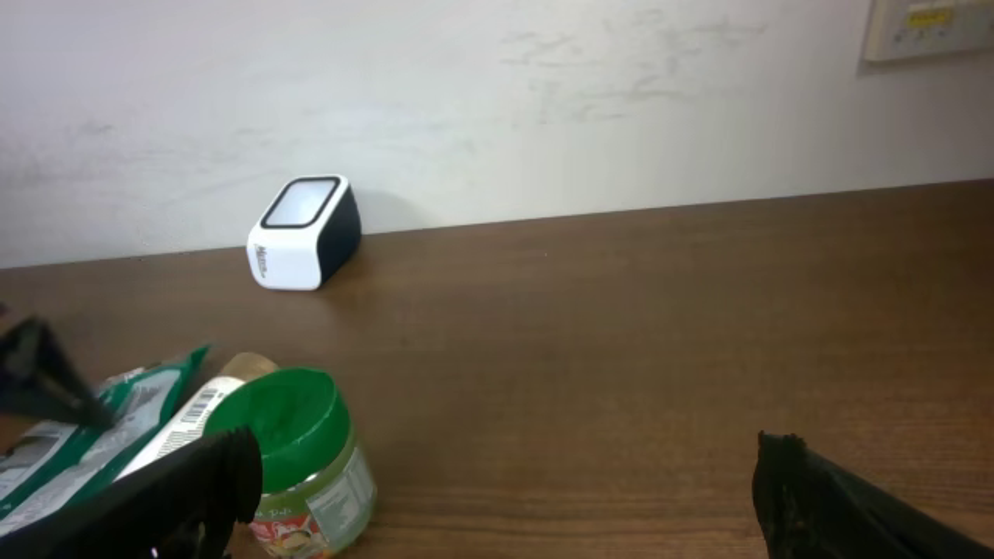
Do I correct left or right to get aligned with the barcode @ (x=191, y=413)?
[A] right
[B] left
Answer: B
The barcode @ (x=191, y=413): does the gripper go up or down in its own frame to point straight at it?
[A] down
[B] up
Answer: A
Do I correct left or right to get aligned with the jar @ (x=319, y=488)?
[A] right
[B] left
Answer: B
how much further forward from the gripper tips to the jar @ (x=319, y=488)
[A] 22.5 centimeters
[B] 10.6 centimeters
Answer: B
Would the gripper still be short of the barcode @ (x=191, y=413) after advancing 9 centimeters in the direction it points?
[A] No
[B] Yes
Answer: B
